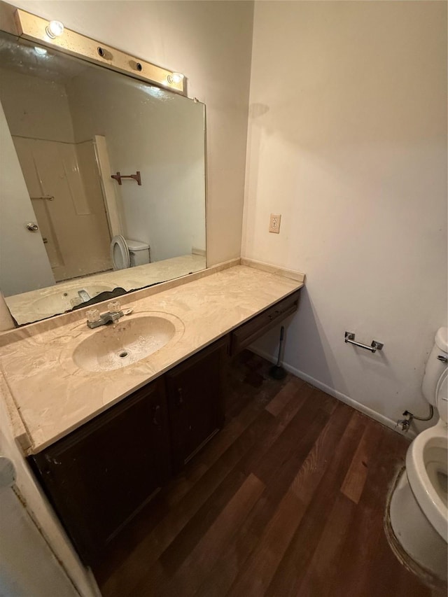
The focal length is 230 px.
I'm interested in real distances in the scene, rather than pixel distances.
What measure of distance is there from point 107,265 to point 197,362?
0.67m

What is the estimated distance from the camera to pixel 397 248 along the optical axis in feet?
3.79

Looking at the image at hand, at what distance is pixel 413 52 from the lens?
3.09 ft

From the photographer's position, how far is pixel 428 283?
1111 millimetres

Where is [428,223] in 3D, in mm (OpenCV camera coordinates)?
(916, -335, 1048)

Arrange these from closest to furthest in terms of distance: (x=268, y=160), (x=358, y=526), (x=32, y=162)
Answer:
(x=32, y=162) < (x=358, y=526) < (x=268, y=160)

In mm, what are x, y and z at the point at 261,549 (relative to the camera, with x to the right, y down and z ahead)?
(154, 1037, 966)

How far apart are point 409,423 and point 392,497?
1.32 ft

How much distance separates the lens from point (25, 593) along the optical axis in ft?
1.23

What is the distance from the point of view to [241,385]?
1759 mm

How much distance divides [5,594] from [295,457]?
1.27 m

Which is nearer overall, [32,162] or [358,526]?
[32,162]

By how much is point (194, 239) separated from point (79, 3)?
1.01m

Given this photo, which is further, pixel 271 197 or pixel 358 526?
pixel 271 197

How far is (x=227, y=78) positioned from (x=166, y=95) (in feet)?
1.31

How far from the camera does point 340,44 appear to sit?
109 centimetres

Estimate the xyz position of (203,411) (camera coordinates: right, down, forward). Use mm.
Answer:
(-98, 536, 1114)

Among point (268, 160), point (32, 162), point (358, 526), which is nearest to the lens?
point (32, 162)

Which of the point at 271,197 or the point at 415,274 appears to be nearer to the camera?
the point at 415,274

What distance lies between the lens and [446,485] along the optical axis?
3.41 ft

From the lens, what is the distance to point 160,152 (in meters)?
1.28

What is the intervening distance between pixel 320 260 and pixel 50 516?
60.3 inches

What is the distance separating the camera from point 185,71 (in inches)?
45.5
